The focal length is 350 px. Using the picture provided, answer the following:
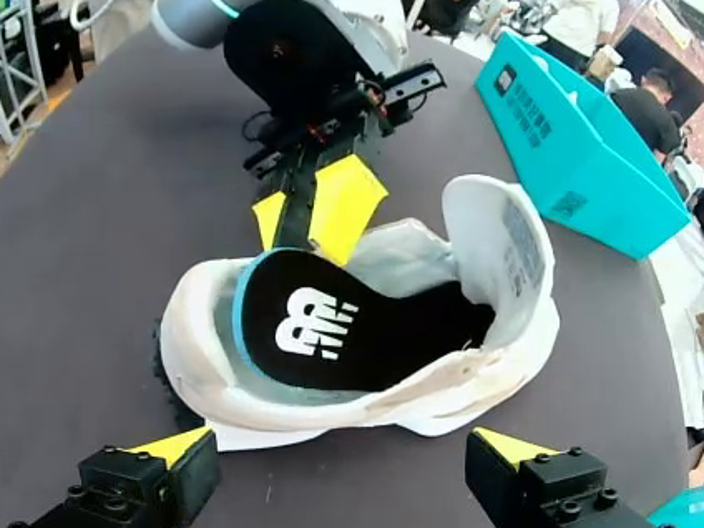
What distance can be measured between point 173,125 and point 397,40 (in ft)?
0.797

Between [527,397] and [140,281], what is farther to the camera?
[527,397]

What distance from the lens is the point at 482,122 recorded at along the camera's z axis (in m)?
0.514

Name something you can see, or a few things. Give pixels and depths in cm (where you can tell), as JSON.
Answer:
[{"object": "task shoe", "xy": [288, 405], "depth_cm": 13.5}, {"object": "insole", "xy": [337, 331]}]

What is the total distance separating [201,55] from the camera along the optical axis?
419 mm

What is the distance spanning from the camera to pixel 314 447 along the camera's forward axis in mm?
202

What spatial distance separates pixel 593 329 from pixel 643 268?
11.51 inches

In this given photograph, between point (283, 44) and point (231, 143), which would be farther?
point (231, 143)

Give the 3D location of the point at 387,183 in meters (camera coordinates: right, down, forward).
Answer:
(0.037, -0.083, 0.353)

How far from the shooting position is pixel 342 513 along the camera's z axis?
181 mm

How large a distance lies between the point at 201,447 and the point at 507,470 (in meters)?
0.086

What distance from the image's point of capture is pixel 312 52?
16.7 centimetres

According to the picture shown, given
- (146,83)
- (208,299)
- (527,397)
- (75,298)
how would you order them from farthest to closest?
(146,83), (527,397), (75,298), (208,299)

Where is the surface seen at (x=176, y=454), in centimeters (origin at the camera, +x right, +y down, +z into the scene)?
(-4.7, 5.0, 7.5)

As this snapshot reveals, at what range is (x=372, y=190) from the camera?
154mm

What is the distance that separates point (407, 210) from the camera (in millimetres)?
340

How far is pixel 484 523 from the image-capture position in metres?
0.196

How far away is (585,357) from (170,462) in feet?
1.289
